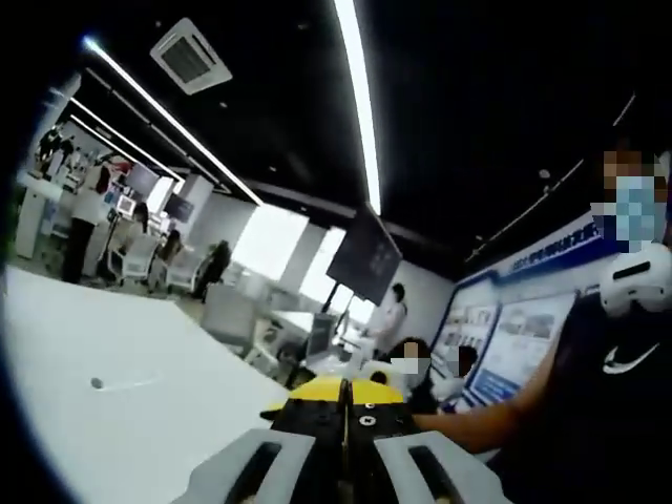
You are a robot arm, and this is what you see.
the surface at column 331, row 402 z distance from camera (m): 0.080
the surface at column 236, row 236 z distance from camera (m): 5.331
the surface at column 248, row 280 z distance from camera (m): 4.390
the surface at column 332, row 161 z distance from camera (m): 3.023
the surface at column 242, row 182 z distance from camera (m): 4.270
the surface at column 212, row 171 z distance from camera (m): 4.562
